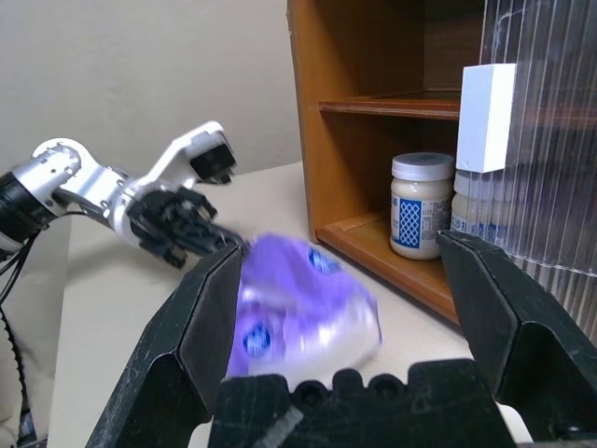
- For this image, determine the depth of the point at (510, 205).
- 222 mm
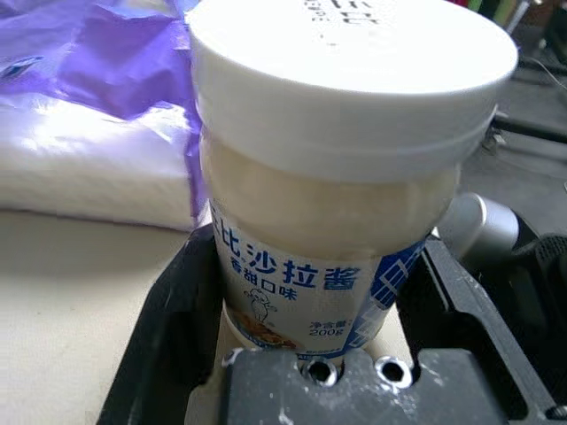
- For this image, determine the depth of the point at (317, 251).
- 61 mm
